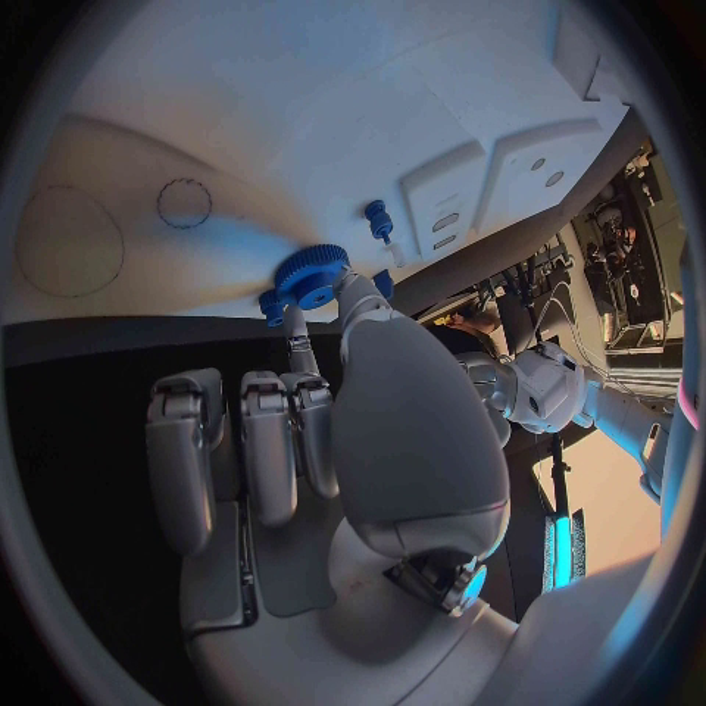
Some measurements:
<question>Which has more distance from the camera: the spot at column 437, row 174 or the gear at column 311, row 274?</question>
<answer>the gear at column 311, row 274</answer>
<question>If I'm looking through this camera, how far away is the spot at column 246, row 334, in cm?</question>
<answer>approximately 22.7 centimetres</answer>
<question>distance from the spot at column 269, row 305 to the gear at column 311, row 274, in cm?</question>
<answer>approximately 4.3 centimetres</answer>
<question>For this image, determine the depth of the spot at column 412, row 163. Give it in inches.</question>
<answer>approximately 3.2 inches</answer>
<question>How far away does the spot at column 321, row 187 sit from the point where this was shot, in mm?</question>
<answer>approximately 81 millimetres</answer>
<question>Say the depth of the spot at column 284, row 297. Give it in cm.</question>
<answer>approximately 14.4 centimetres</answer>
